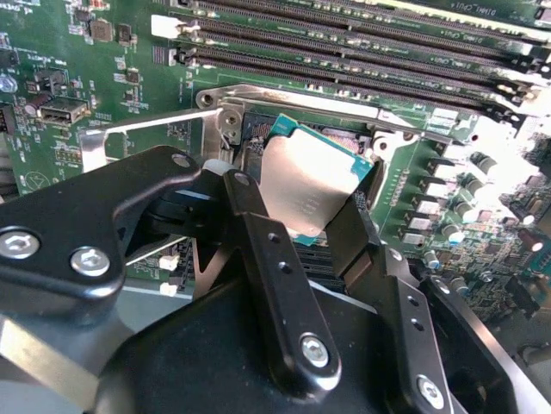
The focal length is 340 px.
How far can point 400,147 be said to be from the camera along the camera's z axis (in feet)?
0.534

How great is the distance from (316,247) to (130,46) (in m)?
0.134

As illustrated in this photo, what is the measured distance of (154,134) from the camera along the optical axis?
0.161 m

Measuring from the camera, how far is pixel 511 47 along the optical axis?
13.5cm

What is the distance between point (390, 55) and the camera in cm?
13.8

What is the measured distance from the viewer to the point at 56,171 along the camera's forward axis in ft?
0.565

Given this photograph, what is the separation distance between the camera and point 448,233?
18.3 centimetres

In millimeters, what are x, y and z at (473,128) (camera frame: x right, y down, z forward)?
(92, -36, 157)

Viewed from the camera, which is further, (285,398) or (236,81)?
(236,81)

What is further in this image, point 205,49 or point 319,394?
point 205,49

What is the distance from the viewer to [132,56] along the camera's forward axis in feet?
0.466

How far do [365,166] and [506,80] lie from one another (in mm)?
68

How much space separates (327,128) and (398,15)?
0.168 ft

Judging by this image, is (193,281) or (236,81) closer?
(236,81)

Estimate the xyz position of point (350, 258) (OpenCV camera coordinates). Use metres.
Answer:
(0.029, 0.020, 0.131)

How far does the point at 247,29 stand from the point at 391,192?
4.09 inches

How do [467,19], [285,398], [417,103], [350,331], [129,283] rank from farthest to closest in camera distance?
[129,283]
[417,103]
[467,19]
[350,331]
[285,398]

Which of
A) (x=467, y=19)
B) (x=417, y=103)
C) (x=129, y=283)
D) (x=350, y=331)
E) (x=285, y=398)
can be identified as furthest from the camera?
(x=129, y=283)

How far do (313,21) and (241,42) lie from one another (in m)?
0.029

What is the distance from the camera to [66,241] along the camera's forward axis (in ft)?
0.213

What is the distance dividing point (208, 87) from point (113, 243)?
9.9 cm

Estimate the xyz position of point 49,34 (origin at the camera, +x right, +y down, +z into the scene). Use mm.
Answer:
(-92, -70, 138)

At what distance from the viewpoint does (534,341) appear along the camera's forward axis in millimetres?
198
